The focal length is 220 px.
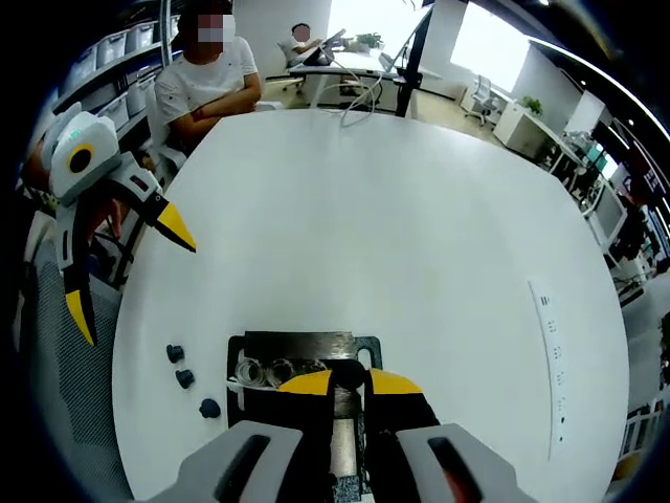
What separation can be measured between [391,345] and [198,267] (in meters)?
0.219

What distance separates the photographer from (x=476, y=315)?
0.705ft

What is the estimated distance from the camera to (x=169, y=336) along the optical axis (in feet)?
0.549

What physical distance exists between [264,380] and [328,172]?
0.921 ft

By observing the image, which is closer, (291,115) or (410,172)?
(410,172)

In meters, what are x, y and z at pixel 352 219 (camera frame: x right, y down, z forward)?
(0.009, -0.056, 0.263)

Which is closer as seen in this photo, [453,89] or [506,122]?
[506,122]

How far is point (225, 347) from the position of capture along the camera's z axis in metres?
0.174

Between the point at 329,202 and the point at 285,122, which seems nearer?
the point at 329,202

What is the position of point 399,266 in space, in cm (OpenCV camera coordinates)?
(5.9, 0.1, 23.6)

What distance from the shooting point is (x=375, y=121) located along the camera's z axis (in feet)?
1.410

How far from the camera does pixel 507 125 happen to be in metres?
2.132

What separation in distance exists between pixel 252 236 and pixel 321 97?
8.678ft

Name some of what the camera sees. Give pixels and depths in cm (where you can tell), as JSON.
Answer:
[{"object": "black vise", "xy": [305, 342], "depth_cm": 14.9}, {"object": "white power strip", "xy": [550, 347]}, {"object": "person", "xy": [210, 85]}]

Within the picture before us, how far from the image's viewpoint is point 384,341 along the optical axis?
0.195 metres

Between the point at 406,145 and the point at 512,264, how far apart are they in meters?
0.294

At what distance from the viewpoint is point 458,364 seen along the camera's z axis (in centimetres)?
18.7

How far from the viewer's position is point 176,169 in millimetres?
613
